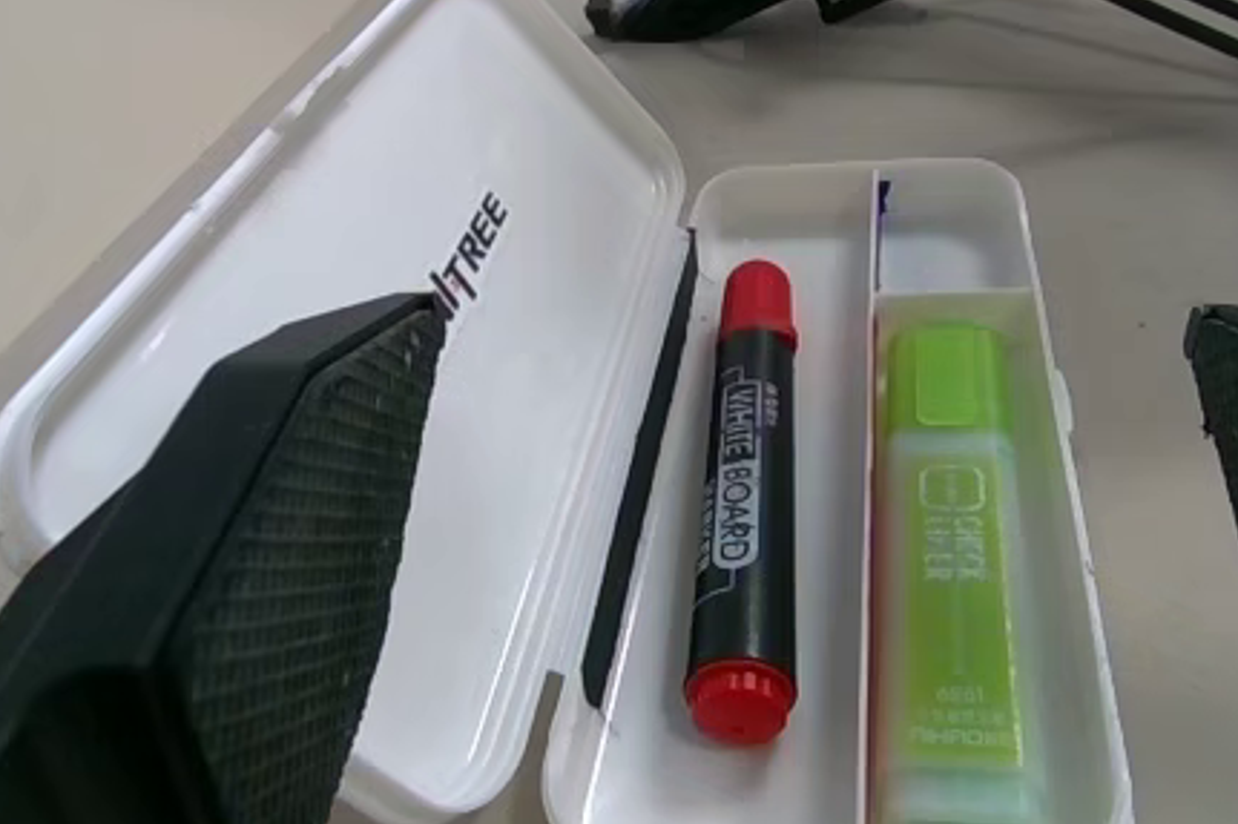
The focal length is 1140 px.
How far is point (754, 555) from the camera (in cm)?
19.7
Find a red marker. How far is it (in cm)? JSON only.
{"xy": [739, 661], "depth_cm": 18.0}
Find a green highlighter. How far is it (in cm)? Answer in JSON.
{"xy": [957, 750], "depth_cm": 17.1}
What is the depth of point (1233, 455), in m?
0.095
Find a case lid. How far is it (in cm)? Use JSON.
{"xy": [466, 159], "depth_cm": 23.2}
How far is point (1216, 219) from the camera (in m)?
0.282
